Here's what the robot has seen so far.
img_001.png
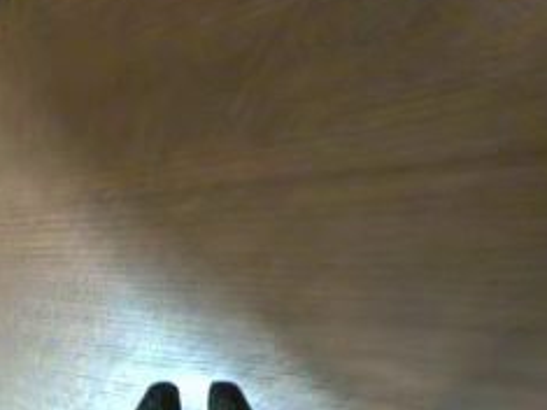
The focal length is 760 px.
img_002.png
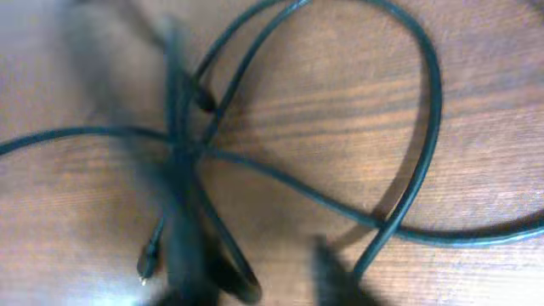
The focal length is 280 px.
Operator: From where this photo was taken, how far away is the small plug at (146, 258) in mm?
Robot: 192
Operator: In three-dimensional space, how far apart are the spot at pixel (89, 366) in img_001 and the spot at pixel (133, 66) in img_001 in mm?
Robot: 93
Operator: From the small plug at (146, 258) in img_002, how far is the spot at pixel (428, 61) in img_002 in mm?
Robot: 218
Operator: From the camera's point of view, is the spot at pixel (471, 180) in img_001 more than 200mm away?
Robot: no
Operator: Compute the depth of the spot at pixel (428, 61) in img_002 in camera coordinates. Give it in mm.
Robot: 151
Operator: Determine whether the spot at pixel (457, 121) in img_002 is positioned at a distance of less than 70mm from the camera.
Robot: no
